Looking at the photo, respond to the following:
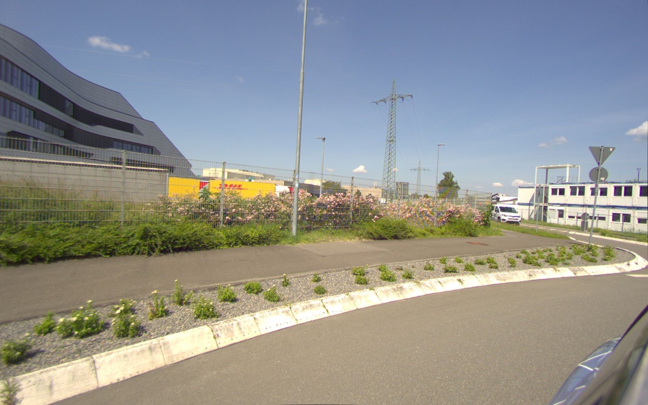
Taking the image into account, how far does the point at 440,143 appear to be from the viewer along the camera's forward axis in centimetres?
3721

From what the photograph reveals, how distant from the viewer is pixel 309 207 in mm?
10661

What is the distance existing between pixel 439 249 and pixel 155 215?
7.44 metres

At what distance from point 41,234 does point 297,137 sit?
583cm

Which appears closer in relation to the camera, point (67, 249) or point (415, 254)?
point (67, 249)

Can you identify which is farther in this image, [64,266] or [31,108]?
[31,108]

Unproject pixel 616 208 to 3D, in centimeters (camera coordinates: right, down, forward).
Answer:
(3412, 105, 3854)

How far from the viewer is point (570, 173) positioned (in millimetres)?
46997

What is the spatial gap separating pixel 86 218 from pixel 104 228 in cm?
51

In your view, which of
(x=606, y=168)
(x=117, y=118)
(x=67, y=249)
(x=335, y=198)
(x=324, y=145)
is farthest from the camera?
(x=117, y=118)

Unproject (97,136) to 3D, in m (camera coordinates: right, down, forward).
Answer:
(-46.56, -12.47, 70.13)

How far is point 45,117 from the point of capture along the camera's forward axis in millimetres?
51061

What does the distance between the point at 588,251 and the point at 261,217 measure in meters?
11.4

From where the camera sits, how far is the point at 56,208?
6.57 m

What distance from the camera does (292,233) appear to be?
924cm

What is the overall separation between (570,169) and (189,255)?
182 ft

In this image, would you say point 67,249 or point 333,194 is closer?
point 67,249

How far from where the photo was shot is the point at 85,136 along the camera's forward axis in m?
66.5

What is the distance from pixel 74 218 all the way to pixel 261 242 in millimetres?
3886

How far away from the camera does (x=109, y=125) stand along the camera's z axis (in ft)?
240

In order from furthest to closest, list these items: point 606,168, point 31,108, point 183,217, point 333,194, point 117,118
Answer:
1. point 117,118
2. point 31,108
3. point 606,168
4. point 333,194
5. point 183,217

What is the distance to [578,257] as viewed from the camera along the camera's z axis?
1010 cm

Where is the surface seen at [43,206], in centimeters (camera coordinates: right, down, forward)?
(-560, 14, 678)
